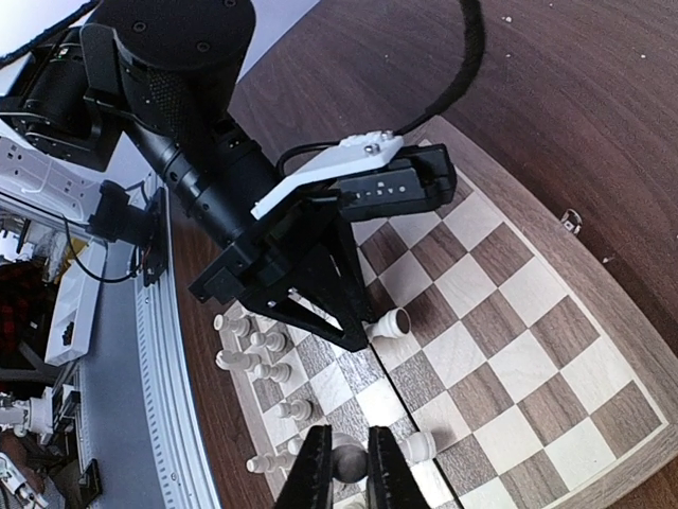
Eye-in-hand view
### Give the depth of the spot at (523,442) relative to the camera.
15.9 centimetres

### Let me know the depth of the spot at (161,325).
46.9 centimetres

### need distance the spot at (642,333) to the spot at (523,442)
8.7 centimetres

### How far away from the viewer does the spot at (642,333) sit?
14.0 centimetres

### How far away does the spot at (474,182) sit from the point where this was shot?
22.8 centimetres

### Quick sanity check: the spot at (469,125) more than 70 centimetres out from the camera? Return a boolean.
false

